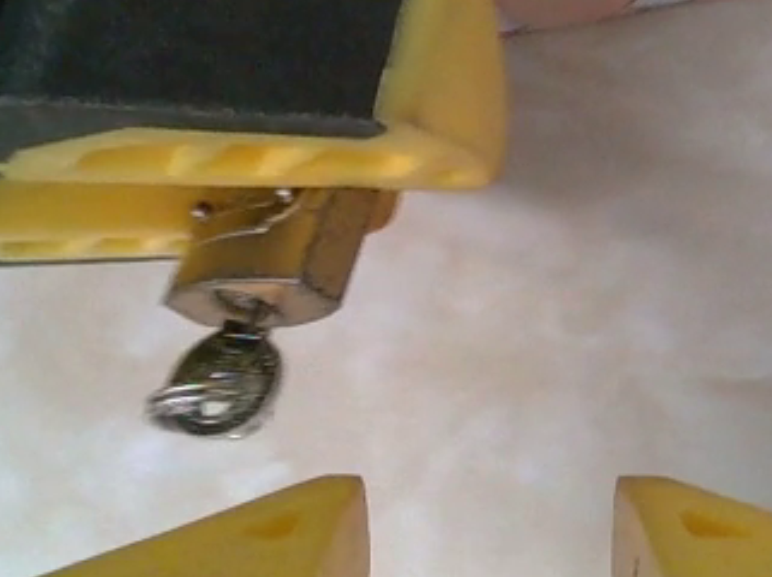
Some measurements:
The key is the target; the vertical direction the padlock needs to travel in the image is down.
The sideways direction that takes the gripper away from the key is right.
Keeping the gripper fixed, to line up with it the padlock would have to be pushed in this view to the right.
